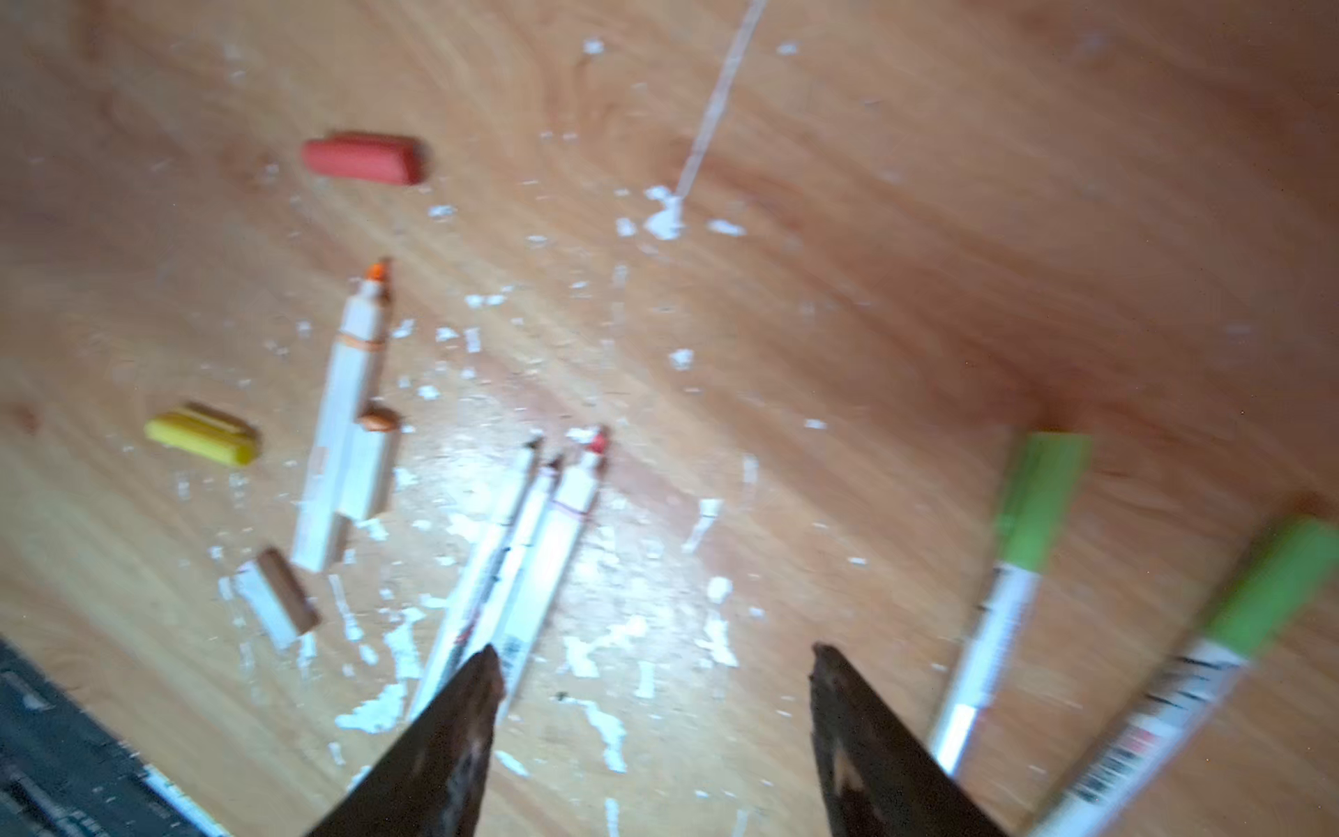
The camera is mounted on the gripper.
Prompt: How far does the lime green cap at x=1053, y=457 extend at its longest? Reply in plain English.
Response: The span of the lime green cap at x=1053, y=457 along its longest direction is 41 mm.

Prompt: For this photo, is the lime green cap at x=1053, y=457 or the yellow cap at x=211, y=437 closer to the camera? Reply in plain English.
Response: Between the lime green cap at x=1053, y=457 and the yellow cap at x=211, y=437, the one more in the foreground is the lime green cap.

